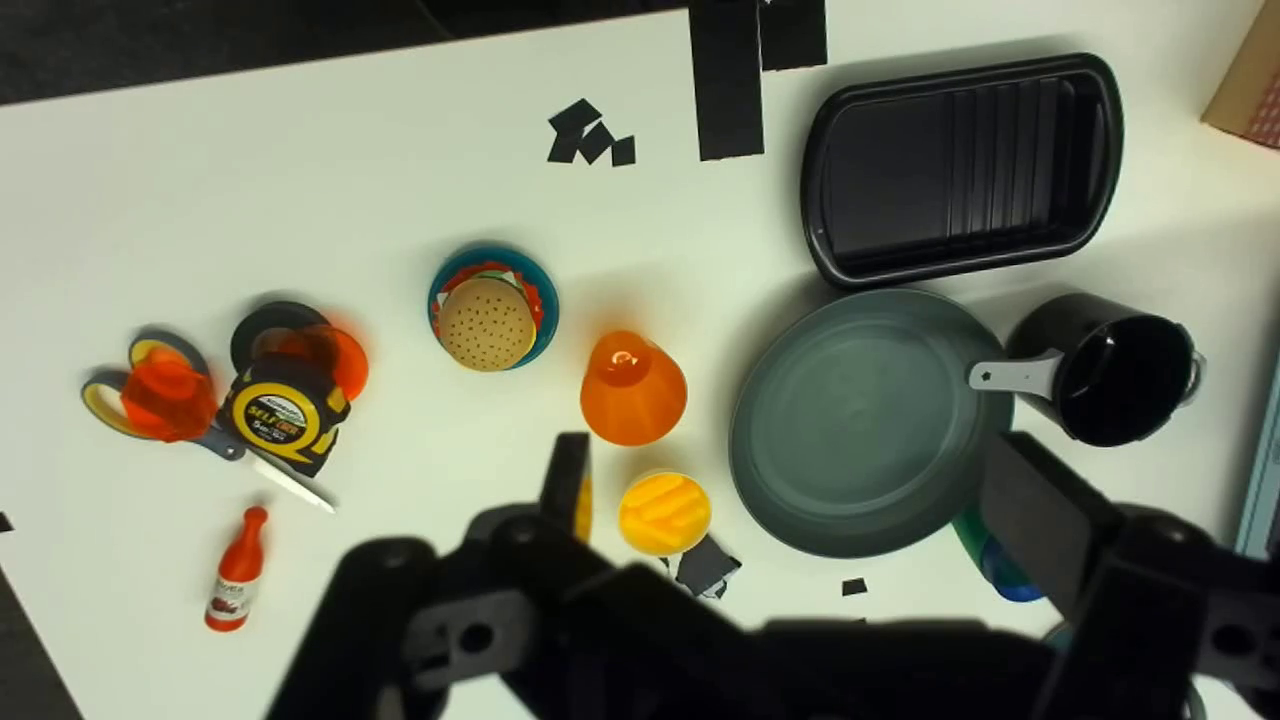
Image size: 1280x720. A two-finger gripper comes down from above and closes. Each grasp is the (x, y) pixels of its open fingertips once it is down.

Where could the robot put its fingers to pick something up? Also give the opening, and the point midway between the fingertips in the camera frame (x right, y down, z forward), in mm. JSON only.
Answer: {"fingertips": [[591, 419], [682, 352]], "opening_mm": 87, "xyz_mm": [-4, 19, 562]}

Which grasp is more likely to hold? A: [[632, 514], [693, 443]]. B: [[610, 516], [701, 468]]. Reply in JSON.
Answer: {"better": "B", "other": "finger_hits_object"}

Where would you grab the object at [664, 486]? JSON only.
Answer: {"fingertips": [[610, 511], [709, 483]]}

